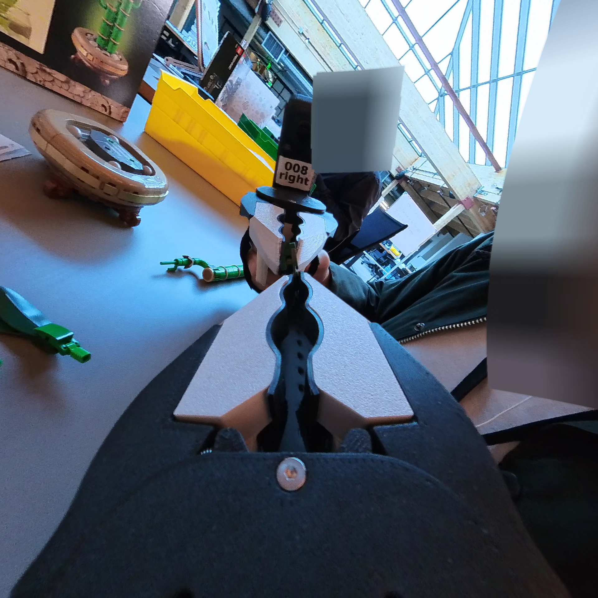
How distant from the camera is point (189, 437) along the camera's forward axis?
0.060 m

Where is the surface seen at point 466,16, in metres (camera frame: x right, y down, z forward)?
(3.149, -5.316, 4.719)

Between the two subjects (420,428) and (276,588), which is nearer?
(276,588)

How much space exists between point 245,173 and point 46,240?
1.275 feet

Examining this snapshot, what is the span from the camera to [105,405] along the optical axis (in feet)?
0.471

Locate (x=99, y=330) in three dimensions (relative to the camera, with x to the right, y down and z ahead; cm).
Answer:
(-13.5, 2.1, 16.9)

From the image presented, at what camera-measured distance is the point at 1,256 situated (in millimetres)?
158

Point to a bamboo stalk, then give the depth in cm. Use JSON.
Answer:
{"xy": [220, 272], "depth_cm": 29.0}

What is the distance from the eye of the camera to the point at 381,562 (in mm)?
40

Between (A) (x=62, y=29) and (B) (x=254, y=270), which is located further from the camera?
(A) (x=62, y=29)

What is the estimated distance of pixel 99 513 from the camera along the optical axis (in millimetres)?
48

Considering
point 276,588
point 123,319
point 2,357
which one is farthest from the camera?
point 123,319

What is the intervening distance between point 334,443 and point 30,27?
1.808 ft

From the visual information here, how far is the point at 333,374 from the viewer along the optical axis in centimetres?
7.5

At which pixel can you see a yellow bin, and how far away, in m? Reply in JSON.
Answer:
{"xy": [207, 135], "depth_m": 0.465}

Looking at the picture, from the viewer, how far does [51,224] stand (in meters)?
0.198

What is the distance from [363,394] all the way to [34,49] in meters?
0.514

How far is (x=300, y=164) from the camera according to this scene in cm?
25.5

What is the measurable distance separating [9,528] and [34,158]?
0.954 ft
